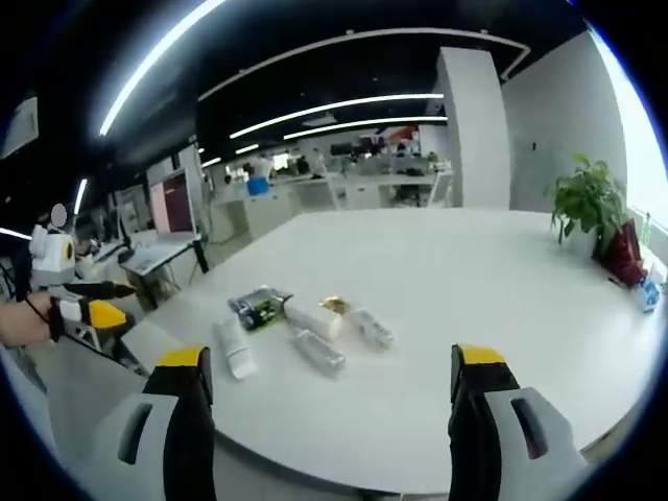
At what distance from the camera does point 505,346 appear, in feet? Digits only. -> 0.8
In terms of depth, which comes first from the camera: point 463,186 or point 230,140? -> point 463,186
I need to know if point 230,174 is closer than 40 ft to the camera. Write 1 for yes and 0 for no. -> 1
I'd like the distance from the camera to point 329,79. Answer in feet. Digits only. -> 10.6
